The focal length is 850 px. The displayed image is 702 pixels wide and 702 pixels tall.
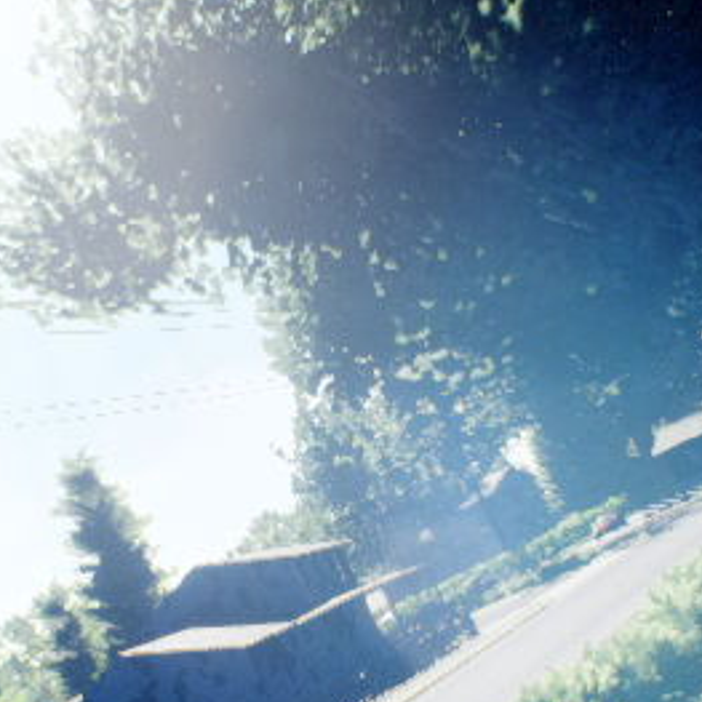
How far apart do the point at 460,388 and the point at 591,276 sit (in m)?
4.02

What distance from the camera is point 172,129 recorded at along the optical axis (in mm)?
11574

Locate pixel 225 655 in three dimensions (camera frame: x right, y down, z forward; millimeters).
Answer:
(-5930, 14451, 38447)

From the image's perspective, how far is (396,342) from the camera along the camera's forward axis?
12382mm

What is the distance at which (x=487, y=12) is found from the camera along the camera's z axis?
32.9 feet

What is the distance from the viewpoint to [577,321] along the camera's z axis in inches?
478

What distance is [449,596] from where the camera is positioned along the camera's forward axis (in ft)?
197

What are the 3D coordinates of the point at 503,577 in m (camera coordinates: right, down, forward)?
(13.75, 21.00, 75.87)

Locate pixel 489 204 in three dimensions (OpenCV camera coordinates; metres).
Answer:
(1.44, -1.46, 9.27)

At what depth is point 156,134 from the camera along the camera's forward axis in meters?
14.2

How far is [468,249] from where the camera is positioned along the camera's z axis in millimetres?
13187

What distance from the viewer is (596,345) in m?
12.8

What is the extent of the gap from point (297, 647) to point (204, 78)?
39397 mm

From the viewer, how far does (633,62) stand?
9599 millimetres
